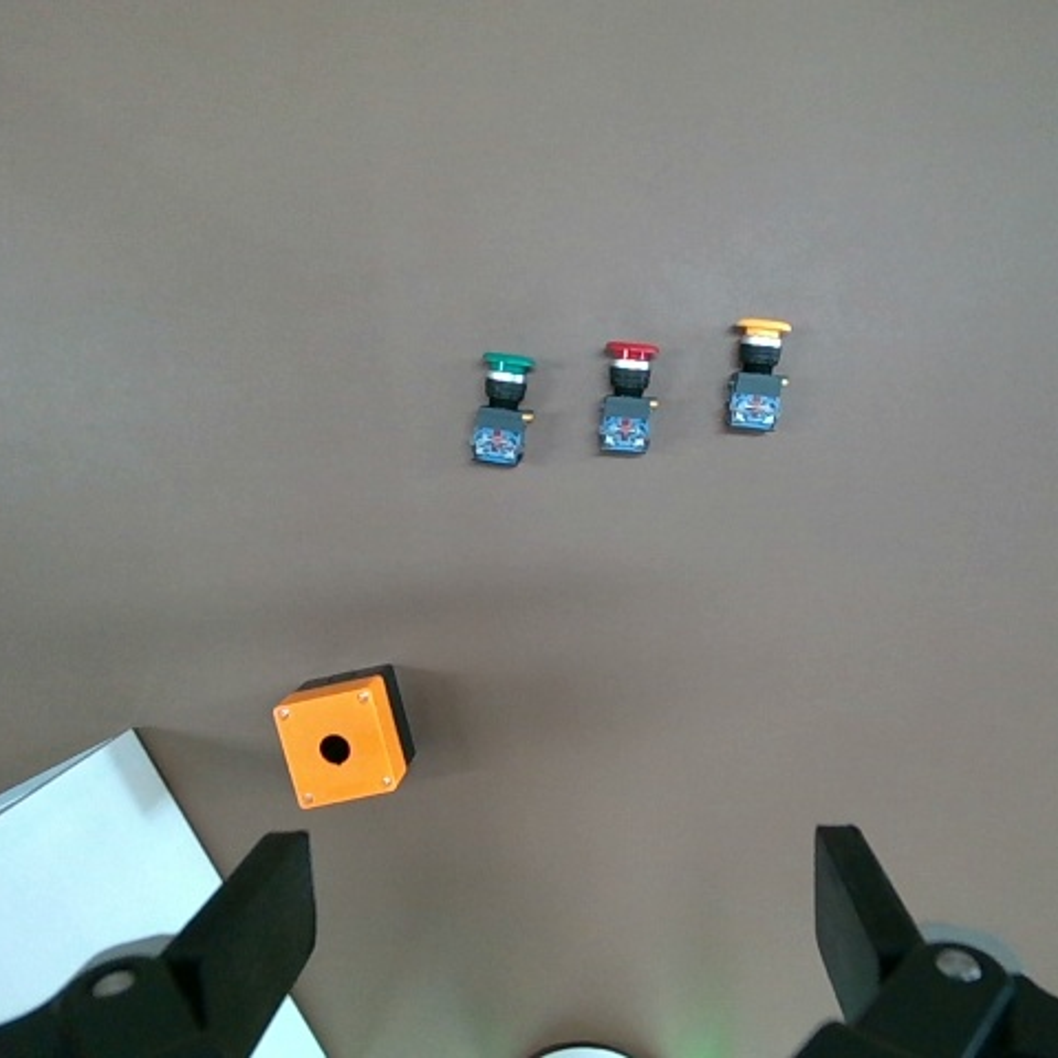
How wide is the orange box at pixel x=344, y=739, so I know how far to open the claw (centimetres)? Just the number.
8.9
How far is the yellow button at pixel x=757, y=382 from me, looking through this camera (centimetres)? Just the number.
60.9
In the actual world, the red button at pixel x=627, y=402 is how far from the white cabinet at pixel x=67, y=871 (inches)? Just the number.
18.6
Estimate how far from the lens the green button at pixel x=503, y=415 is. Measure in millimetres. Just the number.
609
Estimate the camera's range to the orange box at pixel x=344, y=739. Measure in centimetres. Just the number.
61.2
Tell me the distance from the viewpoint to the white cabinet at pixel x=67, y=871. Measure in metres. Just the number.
0.530
